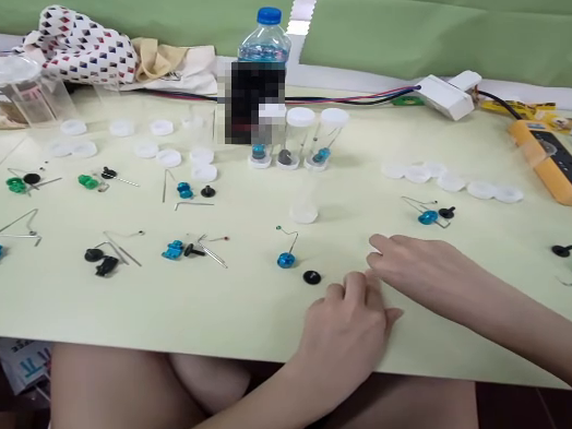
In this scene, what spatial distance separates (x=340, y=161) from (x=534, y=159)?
1.030 ft

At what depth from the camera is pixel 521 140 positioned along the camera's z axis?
616mm

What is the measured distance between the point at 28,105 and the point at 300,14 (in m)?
0.47

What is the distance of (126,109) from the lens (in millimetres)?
529

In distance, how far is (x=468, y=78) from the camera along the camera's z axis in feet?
1.92

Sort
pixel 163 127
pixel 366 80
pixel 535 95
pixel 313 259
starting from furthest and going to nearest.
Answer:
1. pixel 535 95
2. pixel 366 80
3. pixel 163 127
4. pixel 313 259

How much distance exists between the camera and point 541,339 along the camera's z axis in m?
0.29

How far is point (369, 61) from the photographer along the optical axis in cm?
57.7

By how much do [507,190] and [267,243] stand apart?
1.231 ft

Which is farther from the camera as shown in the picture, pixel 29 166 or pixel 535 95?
pixel 535 95

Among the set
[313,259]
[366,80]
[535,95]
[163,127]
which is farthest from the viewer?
[535,95]

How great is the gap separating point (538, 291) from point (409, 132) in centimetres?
34.3

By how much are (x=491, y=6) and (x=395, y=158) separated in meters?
0.32

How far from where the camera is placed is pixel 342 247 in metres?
0.44

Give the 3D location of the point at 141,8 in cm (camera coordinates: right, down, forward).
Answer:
(-23.7, -44.8, 48.1)

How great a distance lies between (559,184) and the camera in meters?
0.55

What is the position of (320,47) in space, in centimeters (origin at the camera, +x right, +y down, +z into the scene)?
(6.2, -38.3, 55.3)

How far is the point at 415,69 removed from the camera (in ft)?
1.94

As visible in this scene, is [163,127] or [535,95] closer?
[163,127]

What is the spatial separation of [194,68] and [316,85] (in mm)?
231

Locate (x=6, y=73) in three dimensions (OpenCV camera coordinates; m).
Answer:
(-0.394, -0.260, 0.411)

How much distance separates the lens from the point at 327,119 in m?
0.42
